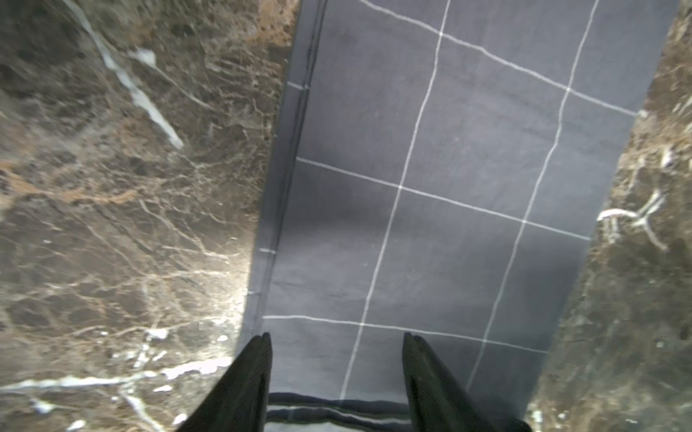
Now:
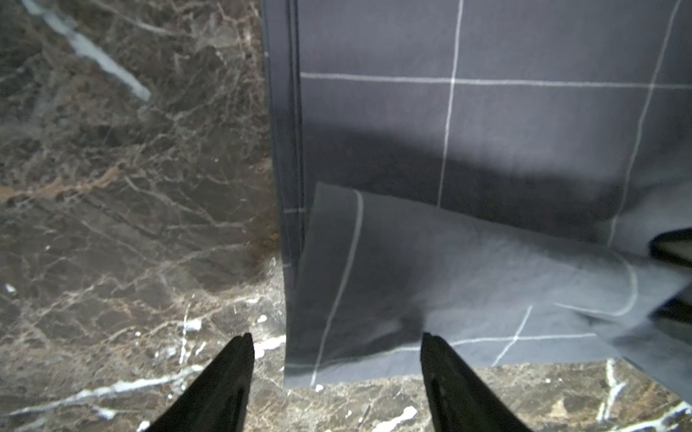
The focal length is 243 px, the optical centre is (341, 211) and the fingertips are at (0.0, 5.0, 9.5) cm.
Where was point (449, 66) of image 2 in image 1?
[399, 177]
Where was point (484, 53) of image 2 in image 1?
[424, 173]
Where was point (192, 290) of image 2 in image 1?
[168, 303]
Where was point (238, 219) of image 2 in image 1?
[225, 252]
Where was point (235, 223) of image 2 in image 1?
[221, 255]
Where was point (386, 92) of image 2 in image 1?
[354, 183]
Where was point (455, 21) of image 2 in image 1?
[408, 149]
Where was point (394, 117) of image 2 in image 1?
[356, 201]
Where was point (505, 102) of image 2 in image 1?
[433, 208]
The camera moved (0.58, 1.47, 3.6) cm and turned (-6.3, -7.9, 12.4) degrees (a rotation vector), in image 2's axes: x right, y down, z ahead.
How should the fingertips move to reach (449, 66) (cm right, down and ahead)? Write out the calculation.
In image 1: (399, 177)
Lens distortion: small, but non-square pixels can throw off triangulation
Depth by eye ≈ 9.4 cm
Right of the camera ≈ 4.2 cm
Down from the camera ≈ -5.3 cm
From the fingertips = (right, down, depth) - fingertips = (4.2, -5.3, 9.4) - (0.0, 5.0, 9.5) = (4.2, -10.3, -0.1) cm
Between the fingers? no
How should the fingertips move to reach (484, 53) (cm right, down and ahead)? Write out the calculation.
In image 1: (424, 173)
Lens distortion: small
With the camera's turn undone = (424, 173) rotated by (6.3, 7.9, -12.4) degrees = (452, 120)
Disparity in y = 120 - 53 = 67 px
Pixels from centre = 120 - 211 = -91 px
Depth = (focal length × move down - pixels from centre × move ahead) / disparity = (243 × 1.47 - (-91) × 3.6) / 67 = (357.21 - (-327.6)) / 67 = 684.81 / 67 = 10.2 cm
Right of the camera ≈ 6.0 cm
Down from the camera ≈ -6.2 cm
From the fingertips = (right, down, depth) - fingertips = (6.0, -6.2, 10.2) - (0.0, 5.0, 9.5) = (6.0, -11.2, 0.7) cm
Between the fingers? no
